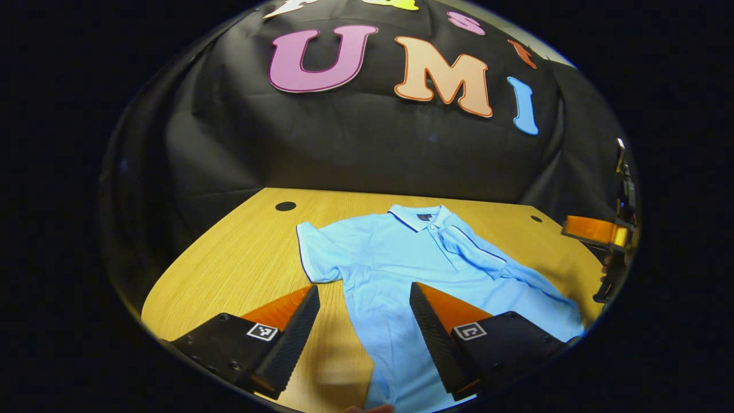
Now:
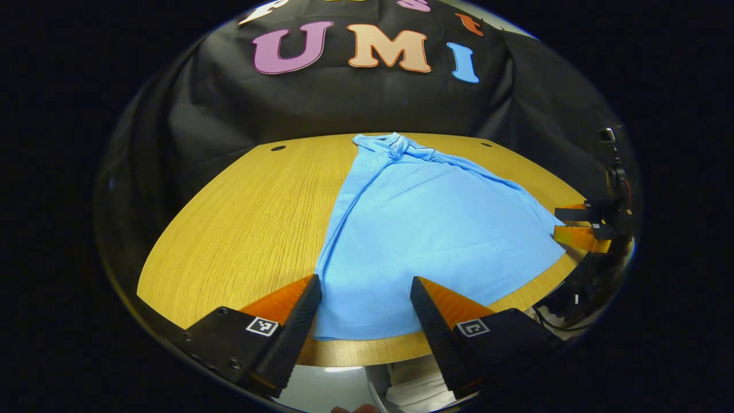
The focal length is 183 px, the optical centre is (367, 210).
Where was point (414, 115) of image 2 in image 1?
[464, 174]
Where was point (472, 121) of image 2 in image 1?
[522, 183]
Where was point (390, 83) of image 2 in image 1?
[442, 127]
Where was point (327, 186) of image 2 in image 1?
[348, 335]
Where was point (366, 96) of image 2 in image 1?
[410, 142]
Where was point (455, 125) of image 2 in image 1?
[505, 188]
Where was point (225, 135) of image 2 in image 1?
[226, 167]
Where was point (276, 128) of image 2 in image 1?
[287, 170]
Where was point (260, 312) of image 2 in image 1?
on the gripper
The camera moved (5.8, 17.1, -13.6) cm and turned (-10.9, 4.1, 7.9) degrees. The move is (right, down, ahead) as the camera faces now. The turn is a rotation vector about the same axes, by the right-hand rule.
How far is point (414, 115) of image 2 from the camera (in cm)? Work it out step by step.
Same point in image 1: (464, 174)
Lens distortion: too large to triangulate
Estimated depth ≈ 64.1 cm
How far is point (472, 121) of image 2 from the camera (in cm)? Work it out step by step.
Same point in image 1: (522, 183)
Lens distortion: too large to triangulate
Estimated depth ≈ 66.1 cm
